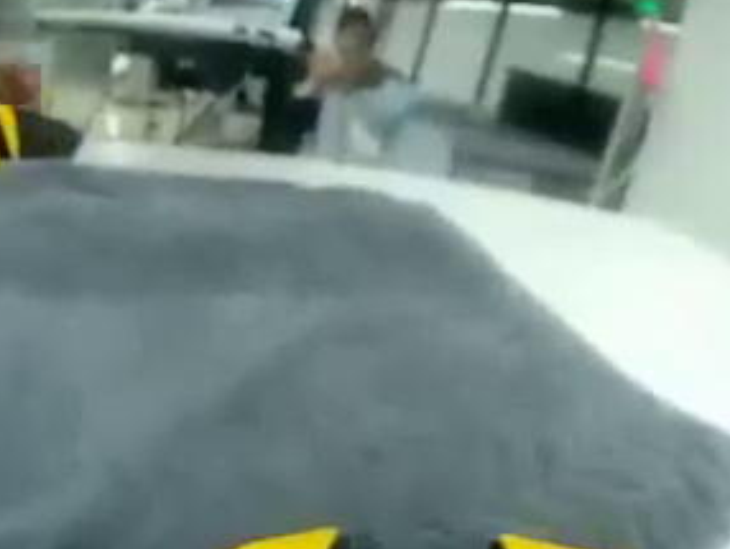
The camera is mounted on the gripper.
**What's the z-distance of the towel at pixel (190, 397) from the camera (cm)? Reply in plain English.**
It's roughly 15.5 cm from the lens.

**What's the z-distance of the seated person at pixel (358, 77) from the camera (cm)? Reply in plain English.**
It's roughly 263.4 cm from the lens.

**What's the z-distance of pixel (353, 358) from the camera (cm)? Reply in plain English.**
It's roughly 19.2 cm from the lens.

**What's the z-distance of pixel (672, 522) from the camera (cm)? Reply in plain English.**
It's roughly 13.4 cm from the lens.

